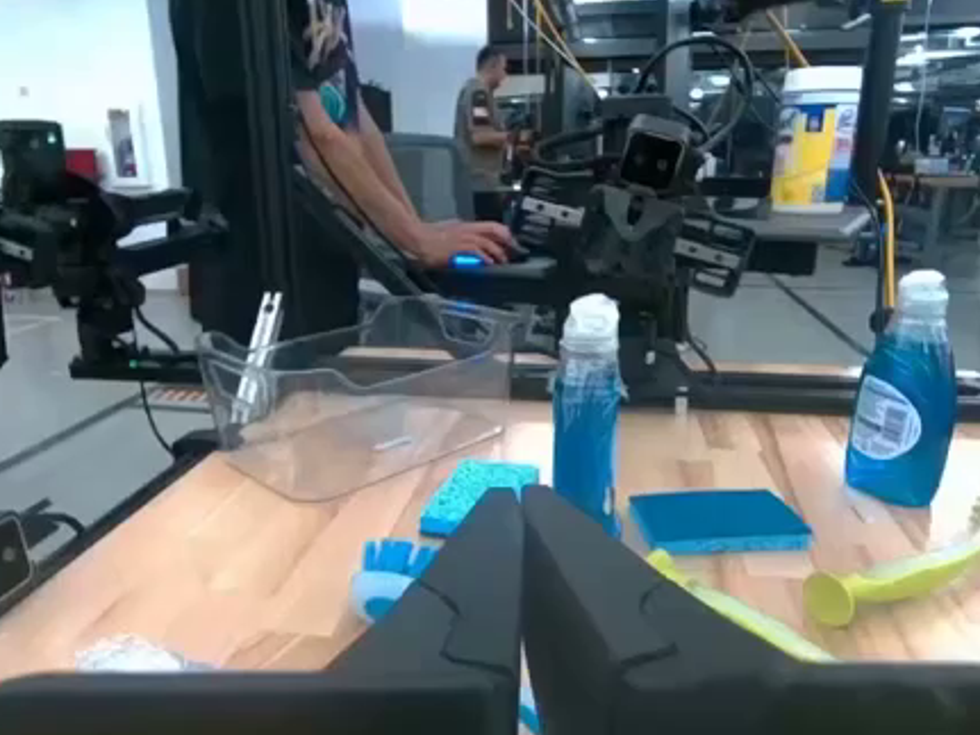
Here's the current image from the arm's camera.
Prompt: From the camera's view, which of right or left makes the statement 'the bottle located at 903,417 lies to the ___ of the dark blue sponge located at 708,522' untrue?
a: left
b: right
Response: a

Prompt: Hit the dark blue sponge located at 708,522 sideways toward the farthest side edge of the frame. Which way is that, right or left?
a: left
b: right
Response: a

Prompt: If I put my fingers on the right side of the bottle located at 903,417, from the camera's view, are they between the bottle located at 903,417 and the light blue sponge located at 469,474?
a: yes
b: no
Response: b

